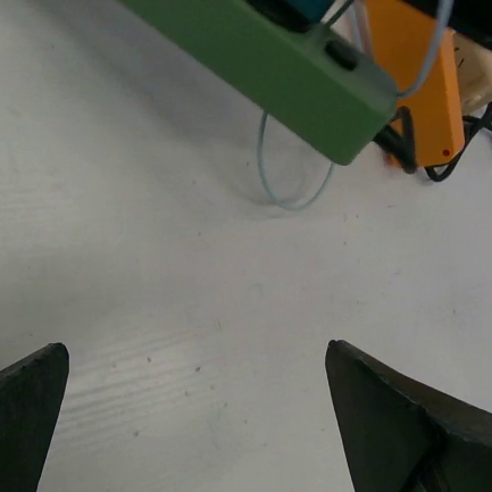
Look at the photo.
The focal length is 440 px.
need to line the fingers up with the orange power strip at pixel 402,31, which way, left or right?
right
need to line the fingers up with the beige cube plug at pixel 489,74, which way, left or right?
right
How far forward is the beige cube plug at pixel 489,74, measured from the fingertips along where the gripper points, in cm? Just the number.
28.7
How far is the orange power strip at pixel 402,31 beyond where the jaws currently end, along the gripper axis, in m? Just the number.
0.248
